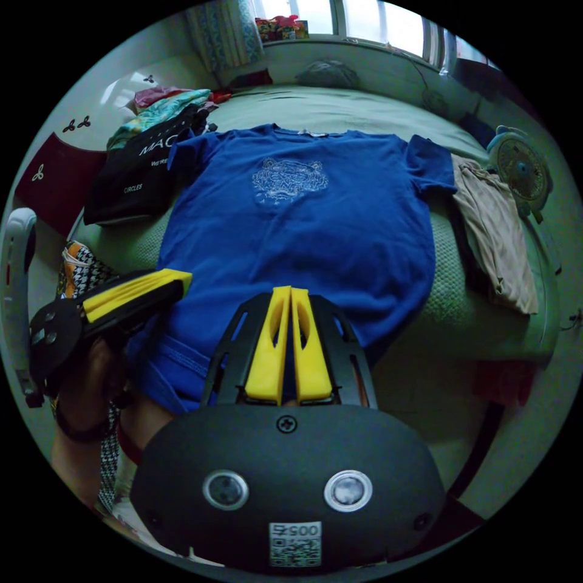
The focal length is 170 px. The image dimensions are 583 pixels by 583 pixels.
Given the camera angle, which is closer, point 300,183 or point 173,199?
point 300,183

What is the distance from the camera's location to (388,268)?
0.221m

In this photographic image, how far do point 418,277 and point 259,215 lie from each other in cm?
26.9

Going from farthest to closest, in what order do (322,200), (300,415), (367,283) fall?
1. (322,200)
2. (367,283)
3. (300,415)

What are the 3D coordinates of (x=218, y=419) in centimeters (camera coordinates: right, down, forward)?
(-2.5, 4.1, 4.5)

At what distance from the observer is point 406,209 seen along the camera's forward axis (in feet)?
0.791

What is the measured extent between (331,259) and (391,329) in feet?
0.429

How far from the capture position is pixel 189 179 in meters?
0.316

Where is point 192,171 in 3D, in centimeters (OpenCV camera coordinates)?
(-25.3, -30.8, 31.5)

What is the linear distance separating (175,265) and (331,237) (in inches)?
11.07

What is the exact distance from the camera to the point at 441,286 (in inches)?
8.22

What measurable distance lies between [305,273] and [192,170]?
397 millimetres

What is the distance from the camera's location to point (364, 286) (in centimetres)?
22.7

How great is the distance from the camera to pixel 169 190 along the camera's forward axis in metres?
0.321

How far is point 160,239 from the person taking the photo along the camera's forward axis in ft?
0.999

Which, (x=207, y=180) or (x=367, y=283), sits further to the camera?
(x=207, y=180)

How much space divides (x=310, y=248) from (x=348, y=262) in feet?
0.189

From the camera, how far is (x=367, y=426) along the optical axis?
43 millimetres

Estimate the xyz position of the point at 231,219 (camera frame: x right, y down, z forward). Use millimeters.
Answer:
(-109, -132, 269)

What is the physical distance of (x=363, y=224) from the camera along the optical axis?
24.1 centimetres

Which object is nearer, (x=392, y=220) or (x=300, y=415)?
(x=300, y=415)

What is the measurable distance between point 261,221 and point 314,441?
0.918 feet

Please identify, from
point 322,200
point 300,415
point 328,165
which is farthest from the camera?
point 328,165
